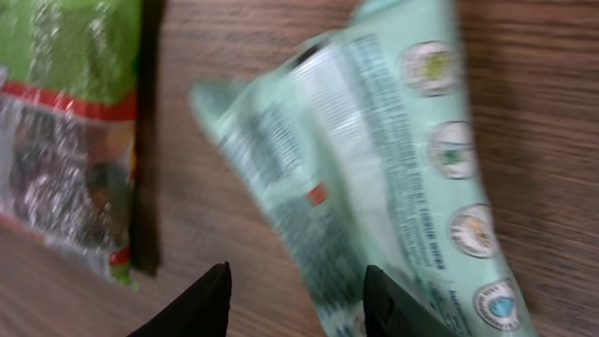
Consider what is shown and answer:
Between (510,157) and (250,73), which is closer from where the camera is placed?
(510,157)

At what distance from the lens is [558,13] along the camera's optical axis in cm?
8.3

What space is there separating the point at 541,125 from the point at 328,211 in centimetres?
6.9

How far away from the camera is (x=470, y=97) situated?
0.311 feet

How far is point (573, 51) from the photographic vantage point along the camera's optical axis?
8.3 centimetres

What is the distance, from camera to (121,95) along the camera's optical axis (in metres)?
0.137

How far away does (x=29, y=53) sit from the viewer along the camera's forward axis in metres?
0.147

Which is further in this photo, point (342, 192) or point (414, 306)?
point (342, 192)

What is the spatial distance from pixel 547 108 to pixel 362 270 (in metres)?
0.075

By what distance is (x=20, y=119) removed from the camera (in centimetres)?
14.9

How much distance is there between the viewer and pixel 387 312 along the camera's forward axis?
0.233 feet

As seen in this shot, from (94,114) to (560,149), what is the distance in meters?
0.174

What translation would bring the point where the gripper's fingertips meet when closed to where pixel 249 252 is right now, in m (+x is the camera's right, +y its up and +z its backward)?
(-0.022, -0.005, -0.047)

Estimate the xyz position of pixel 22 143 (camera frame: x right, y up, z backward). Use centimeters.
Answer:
(-13.5, 1.2, -14.9)

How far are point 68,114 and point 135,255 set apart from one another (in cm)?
8.5

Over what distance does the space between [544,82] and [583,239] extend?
0.049 meters

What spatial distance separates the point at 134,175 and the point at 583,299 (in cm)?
18.9

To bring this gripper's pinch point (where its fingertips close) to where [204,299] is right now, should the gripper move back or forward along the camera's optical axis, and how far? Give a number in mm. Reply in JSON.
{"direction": "back", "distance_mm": 25}

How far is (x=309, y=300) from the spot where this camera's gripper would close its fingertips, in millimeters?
47

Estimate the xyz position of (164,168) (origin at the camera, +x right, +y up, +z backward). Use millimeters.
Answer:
(-66, -1, -152)

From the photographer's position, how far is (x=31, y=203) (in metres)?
0.152

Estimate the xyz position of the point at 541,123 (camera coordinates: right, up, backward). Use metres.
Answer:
(0.073, 0.013, -0.089)

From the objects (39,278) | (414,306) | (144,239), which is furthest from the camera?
(39,278)

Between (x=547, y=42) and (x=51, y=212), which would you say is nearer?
(x=547, y=42)

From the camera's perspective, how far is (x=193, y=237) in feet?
0.504

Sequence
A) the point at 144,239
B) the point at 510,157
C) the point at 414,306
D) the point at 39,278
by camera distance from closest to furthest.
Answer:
1. the point at 414,306
2. the point at 510,157
3. the point at 144,239
4. the point at 39,278

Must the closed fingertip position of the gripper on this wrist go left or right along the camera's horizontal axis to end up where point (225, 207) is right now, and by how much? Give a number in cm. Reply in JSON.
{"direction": "left", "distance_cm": 3.3}
